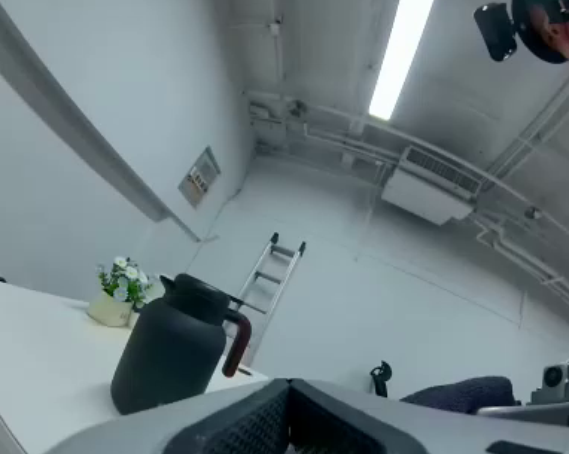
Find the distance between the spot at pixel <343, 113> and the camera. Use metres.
2.23

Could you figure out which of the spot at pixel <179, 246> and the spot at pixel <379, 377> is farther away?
spot at pixel <179, 246>

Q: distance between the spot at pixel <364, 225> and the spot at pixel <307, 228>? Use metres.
0.75

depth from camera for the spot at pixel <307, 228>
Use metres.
2.86

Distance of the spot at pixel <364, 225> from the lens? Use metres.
2.86

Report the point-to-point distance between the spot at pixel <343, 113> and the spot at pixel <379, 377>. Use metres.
2.68

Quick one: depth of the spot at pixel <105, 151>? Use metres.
1.35

